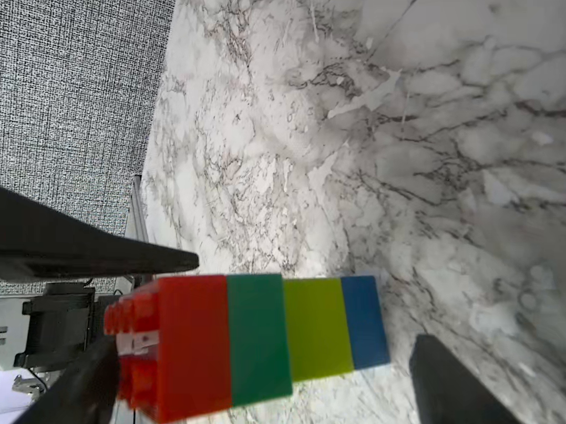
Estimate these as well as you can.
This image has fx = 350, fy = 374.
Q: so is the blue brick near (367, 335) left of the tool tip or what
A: No.
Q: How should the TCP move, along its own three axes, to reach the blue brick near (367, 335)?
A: 0.041 meters right, then 0.032 meters down, then 0.034 meters forward.
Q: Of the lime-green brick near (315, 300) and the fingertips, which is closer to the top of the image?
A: The lime-green brick near (315, 300).
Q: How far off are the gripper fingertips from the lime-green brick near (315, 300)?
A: 0.042 meters.
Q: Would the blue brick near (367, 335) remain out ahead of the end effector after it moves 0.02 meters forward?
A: Yes.
